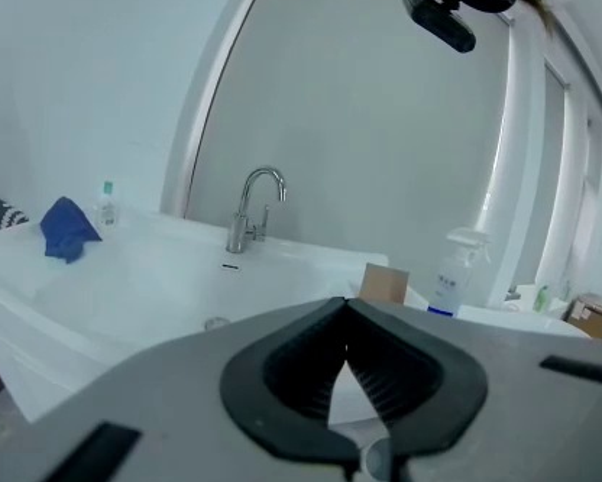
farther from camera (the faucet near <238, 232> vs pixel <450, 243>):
the faucet near <238, 232>
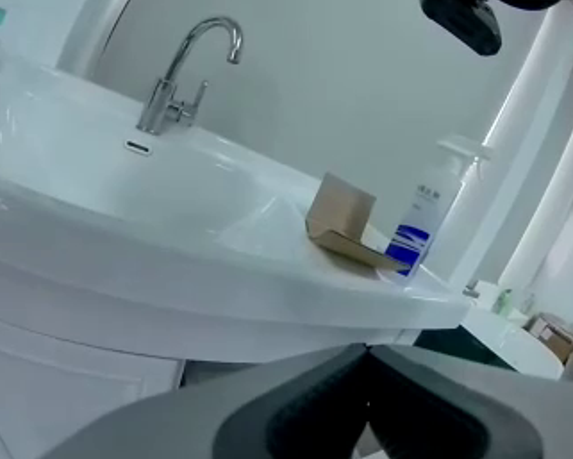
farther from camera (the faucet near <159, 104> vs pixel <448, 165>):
the faucet near <159, 104>
